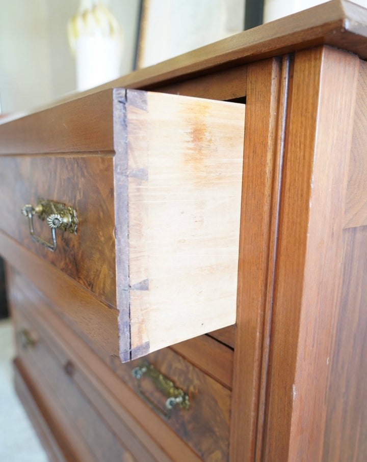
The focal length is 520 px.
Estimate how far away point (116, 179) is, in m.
0.37
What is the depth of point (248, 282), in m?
0.44
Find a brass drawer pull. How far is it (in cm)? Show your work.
Pixel: (162, 387)
Opposite edges: (135, 367), (186, 409)
Size in the image = √((186 − 135)² + (409 − 367)²) = 66 px
True size ≈ 6.9 cm
Distance = focal length × true size / size in the image = 520 × 6.9 / 66 = 54.4 cm
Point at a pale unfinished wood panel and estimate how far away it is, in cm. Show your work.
Pixel: (176, 216)
Opposite edges: (172, 342), (182, 98)
Size in the image = √((182 − 172)² + (342 − 98)²) = 244 px
True size ≈ 18.8 cm
Distance = focal length × true size / size in the image = 520 × 18.8 / 244 = 40.1 cm
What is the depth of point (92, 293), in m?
0.42
